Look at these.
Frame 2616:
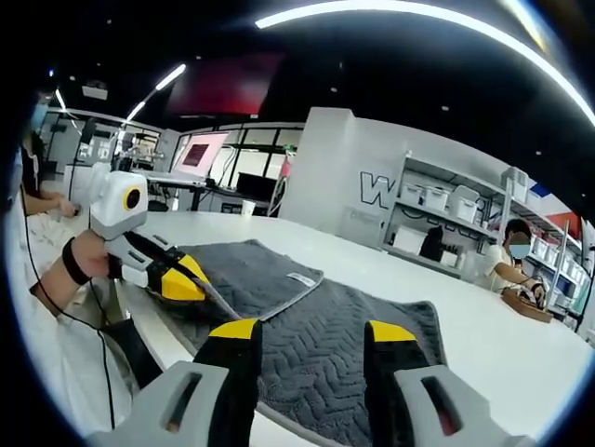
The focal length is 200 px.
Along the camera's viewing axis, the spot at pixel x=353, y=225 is 277 centimetres out.
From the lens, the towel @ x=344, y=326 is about 26 centimetres away.
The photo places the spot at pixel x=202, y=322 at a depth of 18 centimetres.
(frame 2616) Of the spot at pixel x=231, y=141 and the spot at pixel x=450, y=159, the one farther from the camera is the spot at pixel x=231, y=141.
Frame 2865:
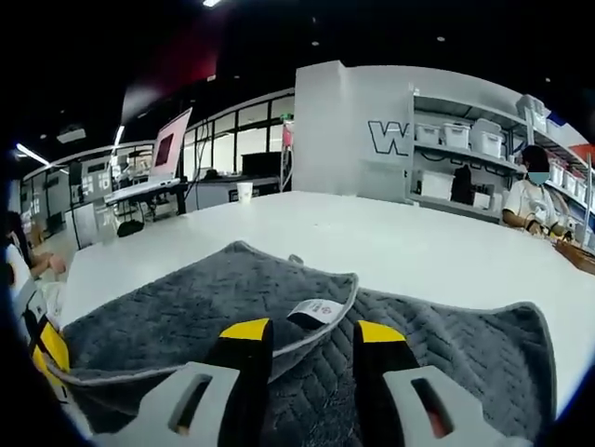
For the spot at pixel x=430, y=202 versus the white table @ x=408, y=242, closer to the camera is the white table @ x=408, y=242.
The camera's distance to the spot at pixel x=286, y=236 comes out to 42 centimetres.
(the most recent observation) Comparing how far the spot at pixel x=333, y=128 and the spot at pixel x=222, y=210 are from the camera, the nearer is the spot at pixel x=222, y=210.
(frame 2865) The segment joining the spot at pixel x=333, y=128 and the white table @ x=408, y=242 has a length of 240 centimetres.
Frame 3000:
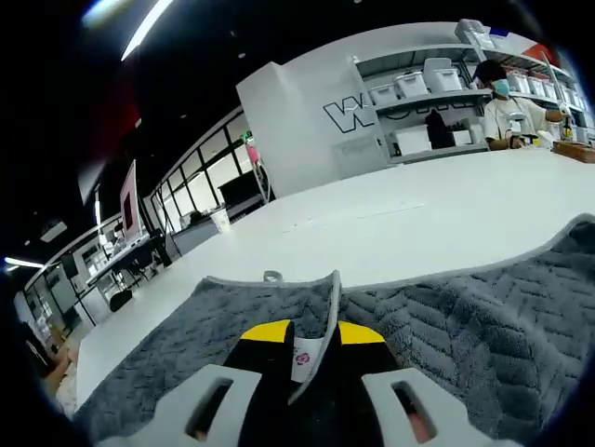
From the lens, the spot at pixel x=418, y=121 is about 189 centimetres away.
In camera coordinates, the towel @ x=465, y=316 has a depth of 8 centimetres.
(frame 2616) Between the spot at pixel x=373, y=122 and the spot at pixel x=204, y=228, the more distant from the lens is the spot at pixel x=373, y=122.
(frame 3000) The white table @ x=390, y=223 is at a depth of 27 centimetres.
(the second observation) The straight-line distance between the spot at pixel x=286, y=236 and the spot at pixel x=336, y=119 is 243 centimetres.
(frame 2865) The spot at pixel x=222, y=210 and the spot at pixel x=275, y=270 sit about 49 centimetres from each other.
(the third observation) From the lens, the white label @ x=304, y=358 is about 9 centimetres away.
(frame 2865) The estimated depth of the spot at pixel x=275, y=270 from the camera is 26 centimetres.
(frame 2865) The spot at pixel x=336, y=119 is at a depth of 228 centimetres.
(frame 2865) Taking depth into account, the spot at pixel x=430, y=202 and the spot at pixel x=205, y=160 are 531 centimetres apart.
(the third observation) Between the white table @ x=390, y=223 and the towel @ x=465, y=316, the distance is 20 centimetres.
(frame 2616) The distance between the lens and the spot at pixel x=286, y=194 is 301 centimetres.
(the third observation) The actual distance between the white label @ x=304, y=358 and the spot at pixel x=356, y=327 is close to 3 centimetres.
